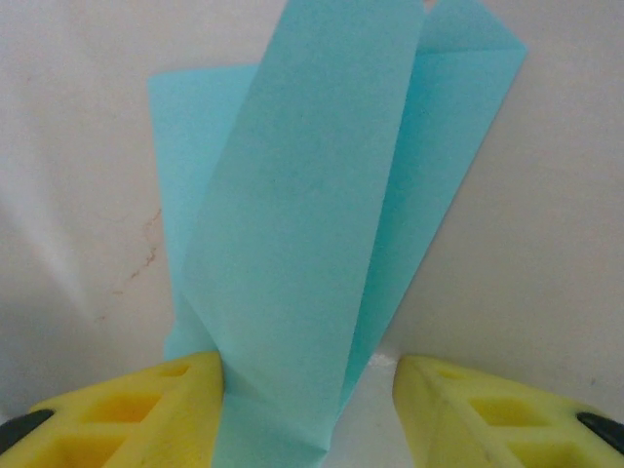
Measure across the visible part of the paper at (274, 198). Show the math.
Physical span ≈ 6.9 cm
Edges: (154, 138), (415, 269)
Span in pixels = sqrt((415 - 154)^2 + (269 - 138)^2) = 292 px
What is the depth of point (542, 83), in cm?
6.6
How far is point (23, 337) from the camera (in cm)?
13.3
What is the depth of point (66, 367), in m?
0.130
